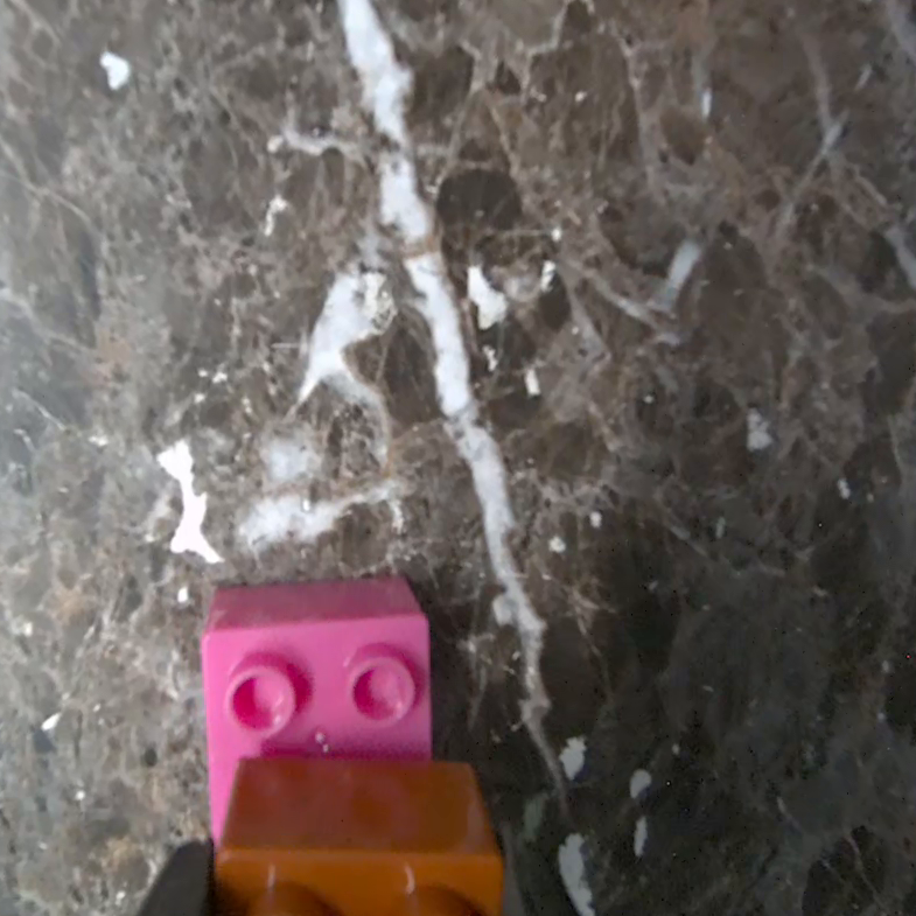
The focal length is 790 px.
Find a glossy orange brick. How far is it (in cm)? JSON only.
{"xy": [357, 855], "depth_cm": 8.5}
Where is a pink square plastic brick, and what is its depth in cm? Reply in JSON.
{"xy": [319, 656], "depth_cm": 10.8}
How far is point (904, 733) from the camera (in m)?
0.141
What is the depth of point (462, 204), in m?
0.122
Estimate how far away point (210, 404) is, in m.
0.123
